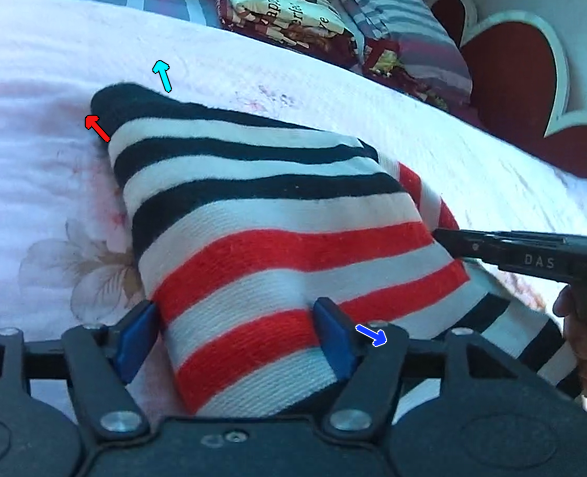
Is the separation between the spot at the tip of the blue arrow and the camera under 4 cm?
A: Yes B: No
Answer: B
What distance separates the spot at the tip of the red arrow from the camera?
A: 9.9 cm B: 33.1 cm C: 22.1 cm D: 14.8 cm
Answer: C
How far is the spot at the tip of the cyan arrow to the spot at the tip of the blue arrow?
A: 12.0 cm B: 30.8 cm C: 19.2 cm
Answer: B
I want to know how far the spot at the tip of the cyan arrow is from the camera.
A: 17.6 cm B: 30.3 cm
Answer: B
